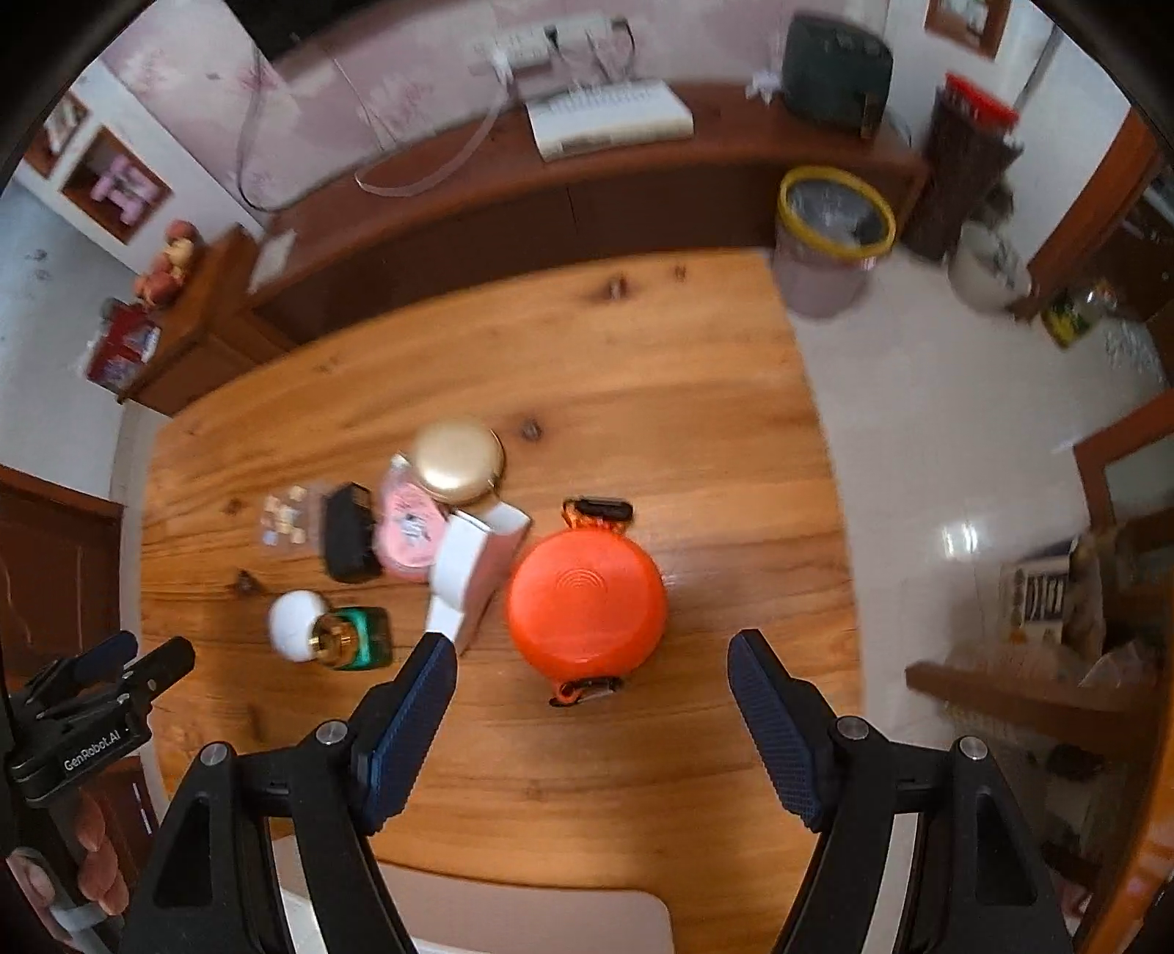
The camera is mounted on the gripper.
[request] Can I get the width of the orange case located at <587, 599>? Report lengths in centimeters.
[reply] Just about 7.3 cm.
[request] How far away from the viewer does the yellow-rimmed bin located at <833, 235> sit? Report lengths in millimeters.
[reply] It's about 690 mm away.
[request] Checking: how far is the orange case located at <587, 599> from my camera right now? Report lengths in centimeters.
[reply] Somewhere near 19.5 cm.
